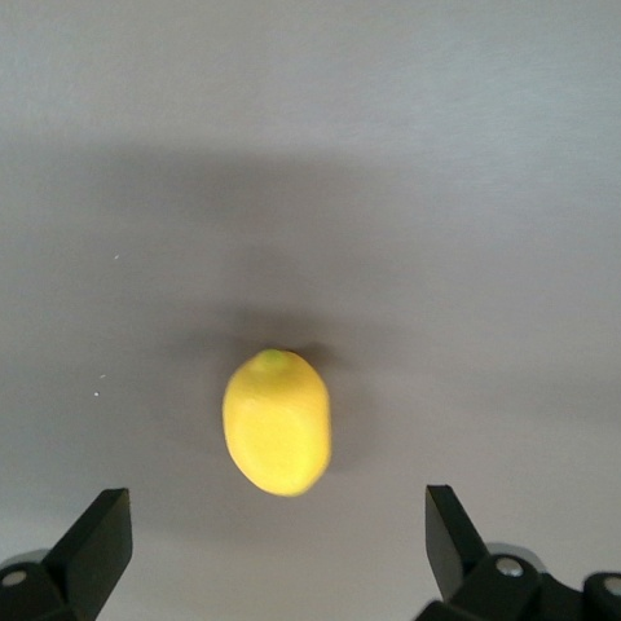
Edge to edge, how wide is the lemon (centimeters)?
5.9

How far does the lemon lie from the point of view of this shot (centimeters)?
27.2

How long is the lemon, as best you can tell (centimeters)?
8.3

